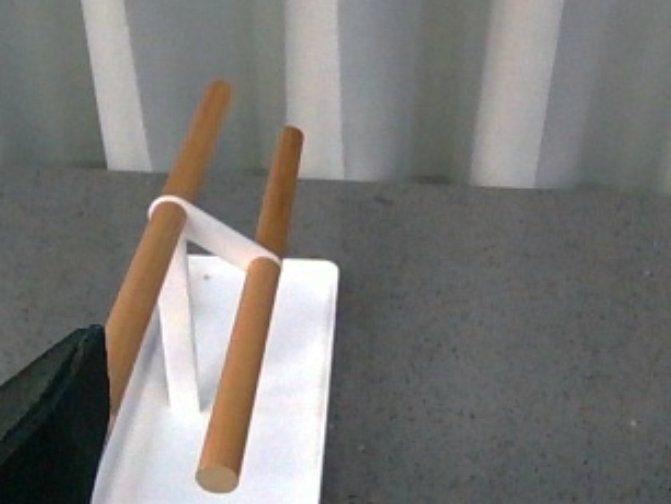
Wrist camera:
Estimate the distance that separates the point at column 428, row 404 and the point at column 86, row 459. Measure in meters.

about 0.406 meters

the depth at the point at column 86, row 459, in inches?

about 3.8 inches

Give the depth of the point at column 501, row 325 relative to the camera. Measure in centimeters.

about 54.4 centimeters

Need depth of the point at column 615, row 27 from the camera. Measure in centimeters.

about 60.4 centimeters

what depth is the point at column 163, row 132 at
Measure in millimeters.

about 661 millimeters

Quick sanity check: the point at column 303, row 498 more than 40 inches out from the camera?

no

